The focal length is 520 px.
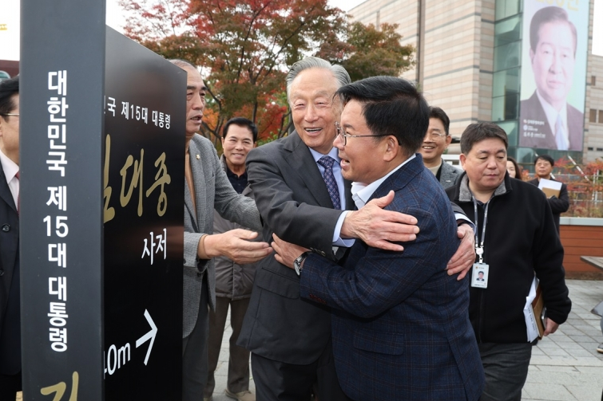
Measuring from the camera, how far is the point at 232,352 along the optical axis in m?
3.88

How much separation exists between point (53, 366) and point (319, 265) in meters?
0.92

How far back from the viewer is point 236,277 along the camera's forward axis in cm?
389

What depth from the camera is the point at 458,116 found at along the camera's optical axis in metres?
29.2

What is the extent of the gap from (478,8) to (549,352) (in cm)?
2675

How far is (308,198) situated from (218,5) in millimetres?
8289

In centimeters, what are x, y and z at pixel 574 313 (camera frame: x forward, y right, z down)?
(671, 353, 147)

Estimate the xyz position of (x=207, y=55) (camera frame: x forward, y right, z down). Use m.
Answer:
(9.46, -1.72, -2.64)

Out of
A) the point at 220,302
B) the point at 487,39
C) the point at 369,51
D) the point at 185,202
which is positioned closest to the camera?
the point at 185,202

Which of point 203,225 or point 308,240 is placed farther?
point 203,225

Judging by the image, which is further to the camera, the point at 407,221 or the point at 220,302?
the point at 220,302

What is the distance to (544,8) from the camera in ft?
93.2

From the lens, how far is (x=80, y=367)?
114 centimetres

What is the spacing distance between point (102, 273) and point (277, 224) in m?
0.86

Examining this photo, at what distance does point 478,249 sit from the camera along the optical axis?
8.92 feet

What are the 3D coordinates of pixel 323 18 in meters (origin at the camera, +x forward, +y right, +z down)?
(9.90, 0.42, -3.45)

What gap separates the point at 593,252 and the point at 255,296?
913 centimetres

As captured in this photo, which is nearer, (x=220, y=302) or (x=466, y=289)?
(x=466, y=289)

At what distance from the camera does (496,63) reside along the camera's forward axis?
28779 mm

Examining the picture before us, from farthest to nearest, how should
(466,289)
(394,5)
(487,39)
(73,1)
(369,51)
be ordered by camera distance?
(394,5)
(487,39)
(369,51)
(466,289)
(73,1)

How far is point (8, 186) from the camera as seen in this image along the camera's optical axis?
2.05 metres

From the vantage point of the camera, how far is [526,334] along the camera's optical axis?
268cm

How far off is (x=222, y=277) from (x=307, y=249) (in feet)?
6.85
